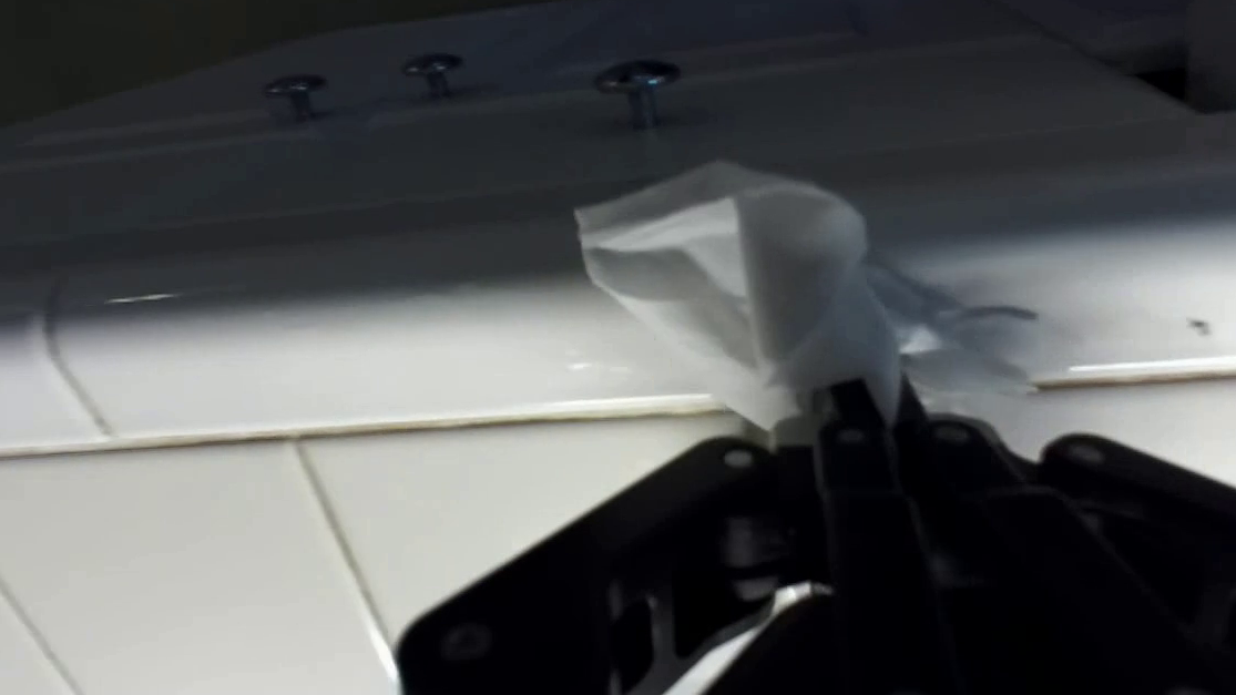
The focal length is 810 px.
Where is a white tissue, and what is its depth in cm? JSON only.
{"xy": [724, 249], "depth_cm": 15.1}
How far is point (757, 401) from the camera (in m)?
0.155
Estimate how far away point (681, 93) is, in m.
0.335
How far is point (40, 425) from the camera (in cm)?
20.2
